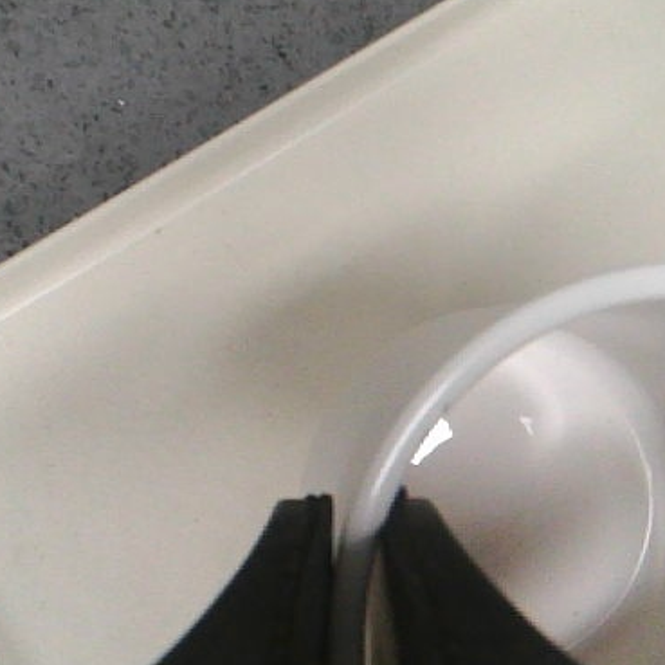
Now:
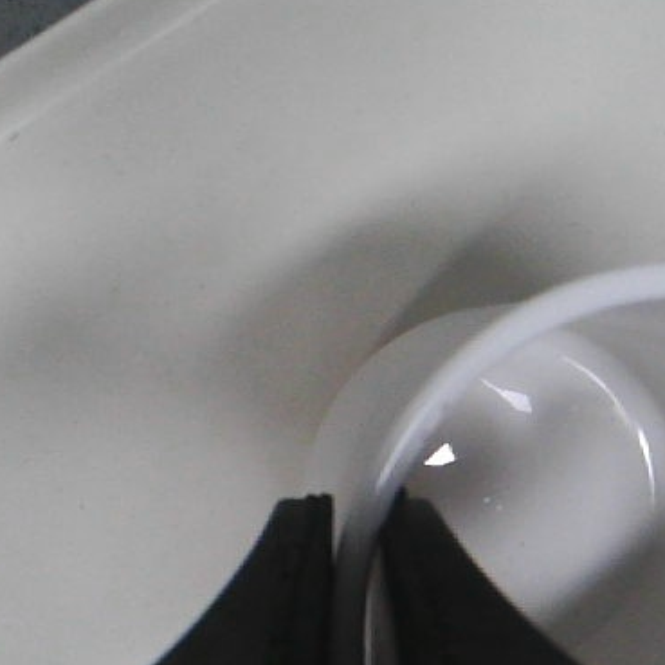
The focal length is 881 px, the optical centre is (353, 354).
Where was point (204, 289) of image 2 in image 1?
[299, 348]
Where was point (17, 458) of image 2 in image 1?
[148, 480]
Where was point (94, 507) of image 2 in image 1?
[207, 521]
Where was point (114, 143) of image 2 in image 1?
[233, 236]
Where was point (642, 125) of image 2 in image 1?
[646, 227]
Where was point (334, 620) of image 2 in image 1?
on the gripper
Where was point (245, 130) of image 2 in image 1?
[334, 227]
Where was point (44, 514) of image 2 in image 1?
[167, 525]
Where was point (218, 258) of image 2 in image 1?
[311, 325]
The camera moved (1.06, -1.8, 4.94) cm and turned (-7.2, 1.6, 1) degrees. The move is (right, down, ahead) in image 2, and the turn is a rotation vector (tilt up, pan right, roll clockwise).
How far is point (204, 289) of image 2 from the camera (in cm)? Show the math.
Same point in image 1: (299, 348)
Lens distortion: small
With the camera's turn undone = (299, 348) rotated by (7.2, -1.6, -1) degrees = (273, 238)
Shift in x = 273 - 204 = 69 px
Pixels from centre = 273 - 353 = -80 px
Depth = (focal length * move right - pixels from centre * move ahead) / shift = (881 * 1.06 - (-80) * 4.94) / 69 = (933.86 - (-395.2)) / 69 = 1329.06 / 69 = 19.3 cm
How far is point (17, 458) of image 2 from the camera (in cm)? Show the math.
Same point in image 1: (148, 480)
Lens distortion: small
With the camera's turn undone = (148, 480) rotated by (7.2, -1.6, -1) degrees = (125, 373)
Shift in x = 125 - 17 = 108 px
Pixels from centre = 125 - 353 = -228 px
Depth = (focal length * move right - pixels from centre * move ahead) / shift = (881 * 1.06 - (-228) * 4.94) / 108 = (933.86 - (-1126.32)) / 108 = 2060.18 / 108 = 19.1 cm
